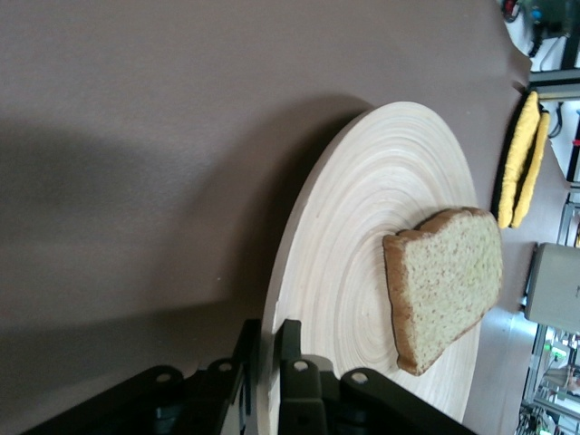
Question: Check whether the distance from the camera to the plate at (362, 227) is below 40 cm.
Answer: Yes.

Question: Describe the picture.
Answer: A black gripper is at the edge of a round, pale wooden plate with a slice of bread on it, above a brownish-grey surface with yellow items and clutter in the background.

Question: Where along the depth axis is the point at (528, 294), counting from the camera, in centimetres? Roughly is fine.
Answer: I'd say 107 cm.

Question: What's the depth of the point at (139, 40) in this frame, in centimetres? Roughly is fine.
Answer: Approximately 13 cm.

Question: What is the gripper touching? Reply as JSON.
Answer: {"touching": "round wooden plate"}

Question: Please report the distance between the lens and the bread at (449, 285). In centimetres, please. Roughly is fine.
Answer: About 30 cm.

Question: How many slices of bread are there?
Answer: There is one slice of bread.

